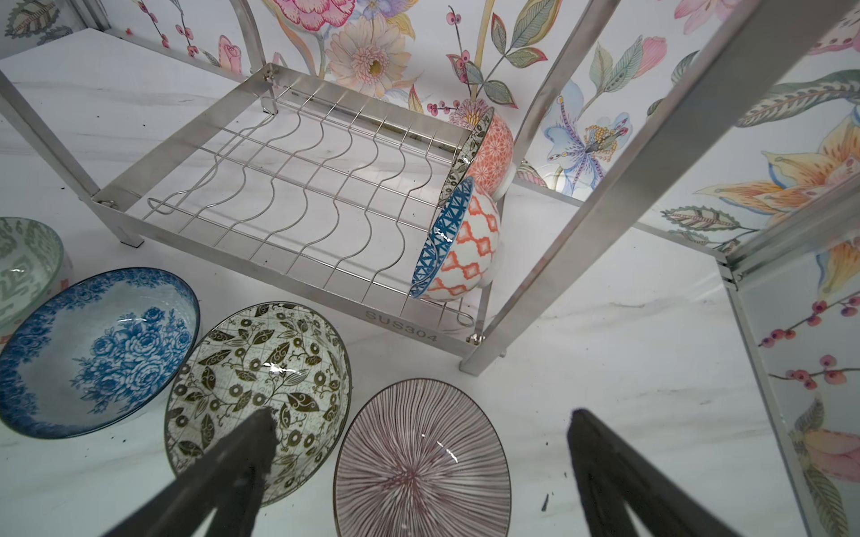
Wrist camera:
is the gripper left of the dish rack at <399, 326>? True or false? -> false
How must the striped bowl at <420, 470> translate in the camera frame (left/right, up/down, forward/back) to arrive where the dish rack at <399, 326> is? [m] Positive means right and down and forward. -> [-0.018, -0.097, 0.030]
